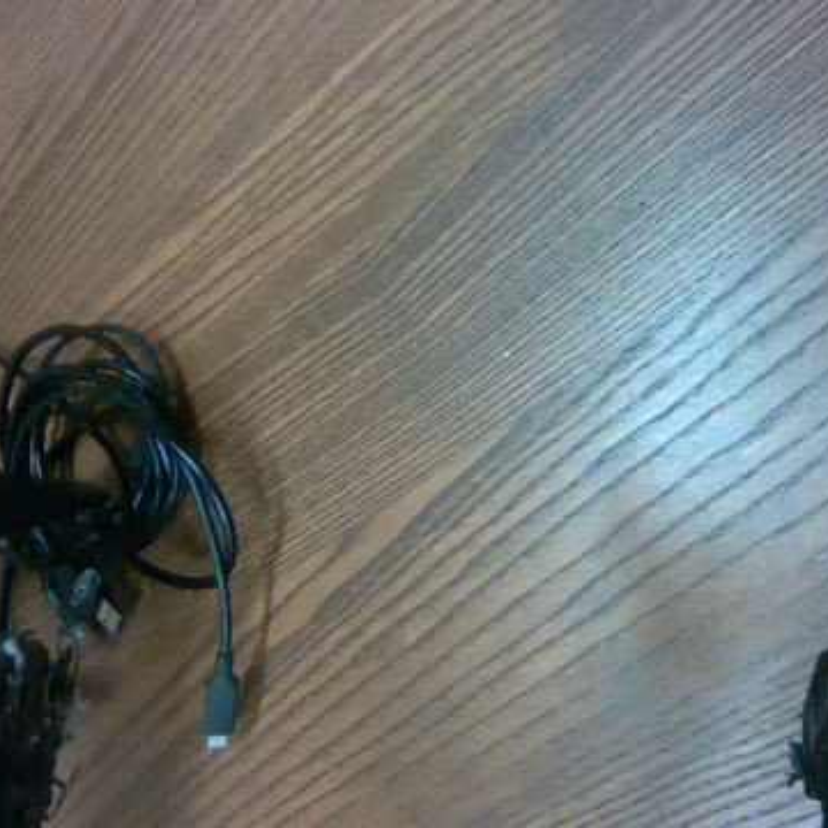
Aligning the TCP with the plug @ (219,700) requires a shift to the left.
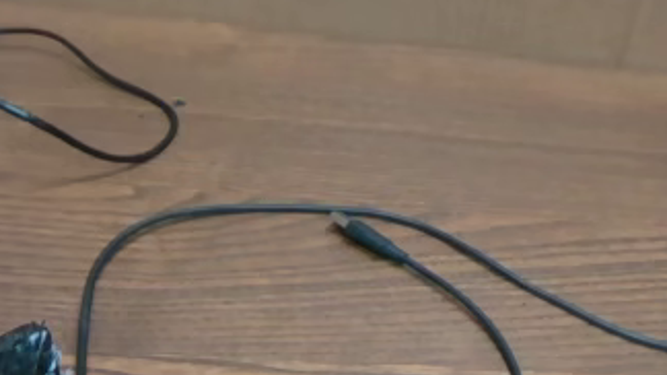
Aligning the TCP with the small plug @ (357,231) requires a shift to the left.
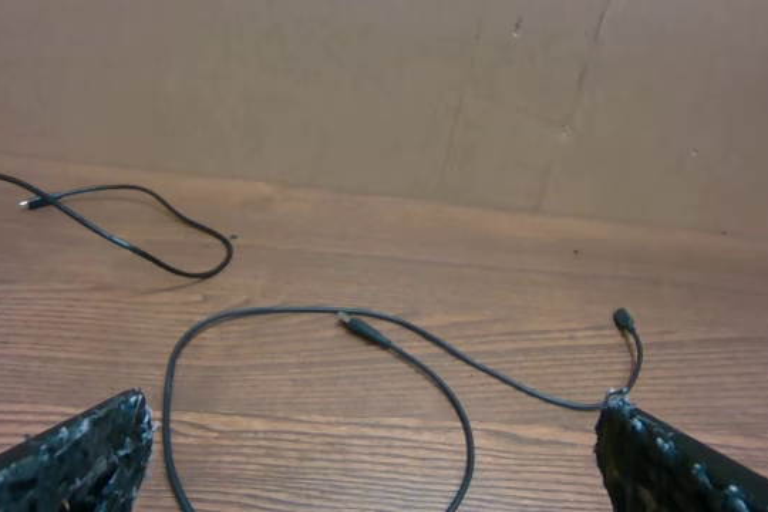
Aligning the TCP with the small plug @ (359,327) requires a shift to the left.
